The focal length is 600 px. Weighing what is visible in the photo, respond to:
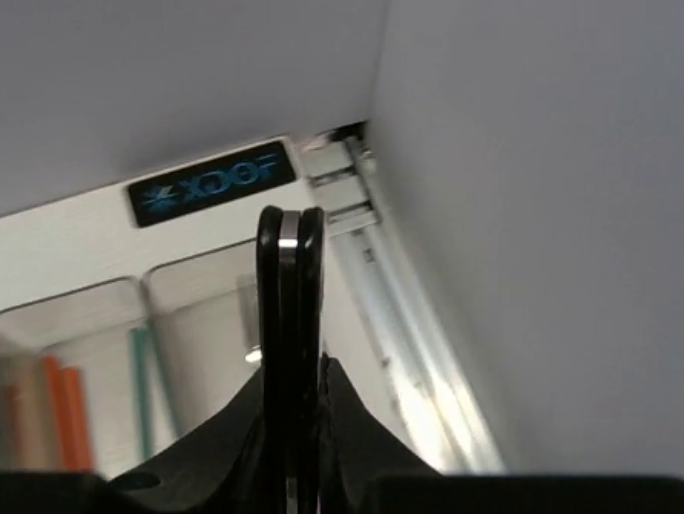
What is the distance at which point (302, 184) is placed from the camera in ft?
1.31

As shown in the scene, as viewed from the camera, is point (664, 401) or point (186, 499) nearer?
point (186, 499)

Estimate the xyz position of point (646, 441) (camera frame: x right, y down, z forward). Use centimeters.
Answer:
(12.0, 7.3, 23.4)

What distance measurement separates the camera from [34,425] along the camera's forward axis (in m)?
0.33

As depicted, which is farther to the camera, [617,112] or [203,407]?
[203,407]

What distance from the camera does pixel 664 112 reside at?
0.596 feet

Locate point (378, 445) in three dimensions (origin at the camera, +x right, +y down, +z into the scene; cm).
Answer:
(0.5, 2.8, 8.8)

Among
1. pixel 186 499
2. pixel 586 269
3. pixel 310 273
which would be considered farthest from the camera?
pixel 586 269

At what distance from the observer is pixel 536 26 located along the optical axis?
0.23 metres

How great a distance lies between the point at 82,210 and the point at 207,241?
8.4 cm

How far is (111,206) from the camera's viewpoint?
38.5 cm

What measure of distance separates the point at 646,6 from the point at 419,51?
0.526 feet

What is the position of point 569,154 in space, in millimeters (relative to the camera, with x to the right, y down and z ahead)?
(85, -38, 230)

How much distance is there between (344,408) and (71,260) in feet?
1.03

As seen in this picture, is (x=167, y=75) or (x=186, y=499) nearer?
(x=186, y=499)

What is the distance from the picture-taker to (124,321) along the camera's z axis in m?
0.35

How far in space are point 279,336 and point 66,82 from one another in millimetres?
278

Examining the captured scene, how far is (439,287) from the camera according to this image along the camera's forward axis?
39.3 cm

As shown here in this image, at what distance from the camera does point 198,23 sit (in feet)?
1.02

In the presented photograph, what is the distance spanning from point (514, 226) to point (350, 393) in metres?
0.19

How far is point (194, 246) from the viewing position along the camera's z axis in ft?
1.24

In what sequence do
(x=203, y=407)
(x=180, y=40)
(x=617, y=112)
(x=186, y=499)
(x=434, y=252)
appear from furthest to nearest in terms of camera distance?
(x=434, y=252), (x=203, y=407), (x=180, y=40), (x=617, y=112), (x=186, y=499)

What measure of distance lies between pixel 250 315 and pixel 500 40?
0.669ft
